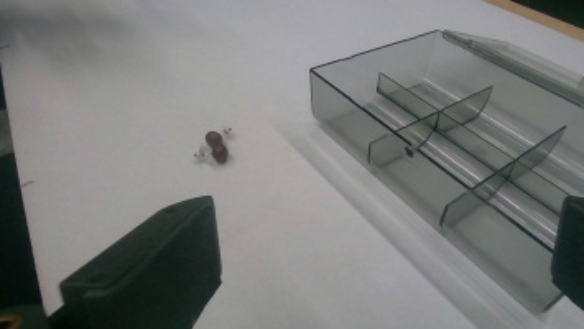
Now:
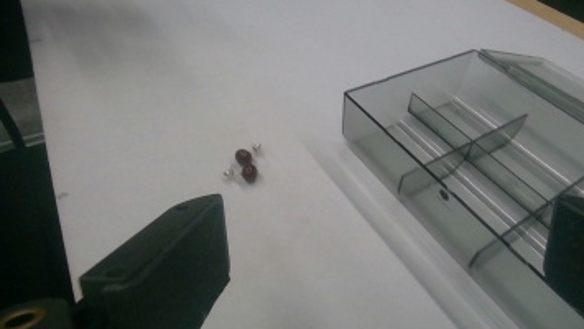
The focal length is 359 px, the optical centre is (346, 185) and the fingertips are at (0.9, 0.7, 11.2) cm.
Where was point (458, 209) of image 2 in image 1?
[425, 167]
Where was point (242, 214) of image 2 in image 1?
[212, 192]
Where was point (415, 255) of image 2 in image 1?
[388, 221]
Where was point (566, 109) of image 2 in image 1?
[528, 76]
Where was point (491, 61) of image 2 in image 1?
[453, 39]
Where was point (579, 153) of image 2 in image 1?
[545, 123]
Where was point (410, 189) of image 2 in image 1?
[382, 161]
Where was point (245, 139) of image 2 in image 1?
[217, 124]
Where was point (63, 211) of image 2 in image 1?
[28, 198]
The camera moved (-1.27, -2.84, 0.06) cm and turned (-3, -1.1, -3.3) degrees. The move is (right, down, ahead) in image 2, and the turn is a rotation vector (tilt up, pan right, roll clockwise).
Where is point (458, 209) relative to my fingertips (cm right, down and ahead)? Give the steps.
In image 1: (425, 167)
Lens distortion: small
Without the rotation = (425, 167) rotated by (3, 1.1, 3.3) degrees = (434, 153)
Shift in y = 153 - 209 = -56 px
Pixels from centre = 153 - 185 = -32 px
Depth = (focal length · move down - pixels from centre · move ahead) / shift = (359 · (-2.84) - (-32) · 0.06) / (-56) = (-1019.56 - (-1.92)) / (-56) = -1017.64 / (-56) = 18.2 cm
Right of the camera = (x - centre x) · depth / focal length = (458 - 346) · 18.2 / 359 = 5.7 cm
Down from the camera = (y - centre y) · depth / focal length = (209 - 185) · 18.2 / 359 = 1.2 cm
From the fingertips = (right, down, depth) - fingertips = (5.7, 1.2, 18.2) - (0.9, 0.7, 11.2) = (4.8, 0.5, 7.0) cm
Between the fingers? no
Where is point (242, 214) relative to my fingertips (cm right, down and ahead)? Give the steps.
In image 1: (212, 192)
Lens distortion: small
Without the rotation = (212, 192) rotated by (3, 1.1, 3.3) degrees = (220, 166)
Shift in y = 166 - 214 = -48 px
Pixels from centre = 166 - 185 = -19 px
Depth = (focal length · move down - pixels from centre · move ahead) / shift = (359 · (-2.84) - (-19) · 0.06) / (-48) = (-1019.56 - (-1.14)) / (-48) = -1018.42 / (-48) = 21.2 cm
Right of the camera = (x - centre x) · depth / focal length = (242 - 346) · 21.2 / 359 = -6.1 cm
Down from the camera = (y - centre y) · depth / focal length = (214 - 185) · 21.2 / 359 = 1.7 cm
From the fingertips = (right, down, depth) - fingertips = (-6.1, 1.7, 21.2) - (0.9, 0.7, 11.2) = (-7.0, 1.0, 10.0) cm
Between the fingers? no
